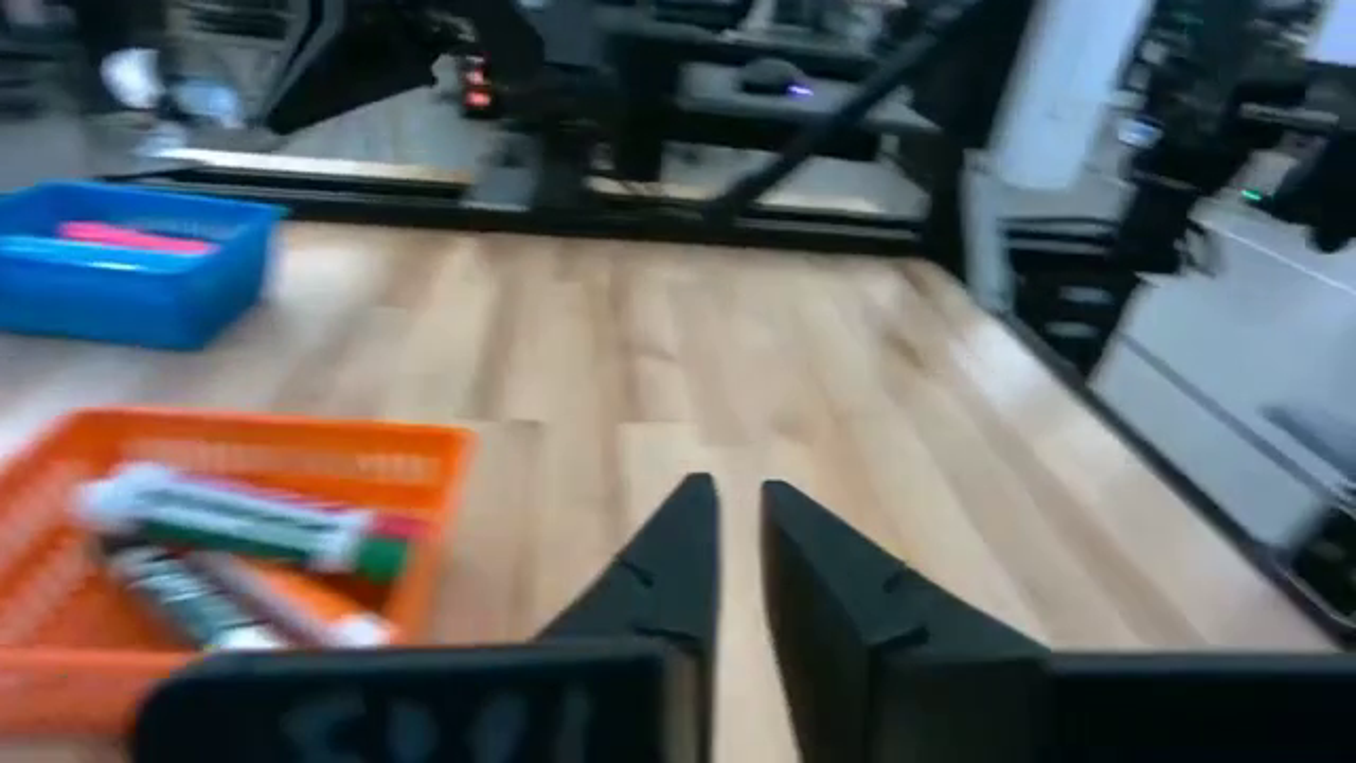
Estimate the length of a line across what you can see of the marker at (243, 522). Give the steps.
True size ≈ 2.4 cm
Endpoints: (237, 554), (249, 492)
Size in pixels = sqrt((249 - 237)^2 + (554 - 492)^2) = 63 px
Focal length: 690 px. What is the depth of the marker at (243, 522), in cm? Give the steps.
Distance = focal length * true size / size in pixels = 690 * 2.4 / 63 = 26.3 cm
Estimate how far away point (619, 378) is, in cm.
42.6
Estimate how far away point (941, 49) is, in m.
0.565
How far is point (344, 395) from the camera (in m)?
0.378
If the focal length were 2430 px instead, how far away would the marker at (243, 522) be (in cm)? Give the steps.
Distance = focal length * true size / size in pixels = 2430 * 2.4 / 63 = 92.6 cm
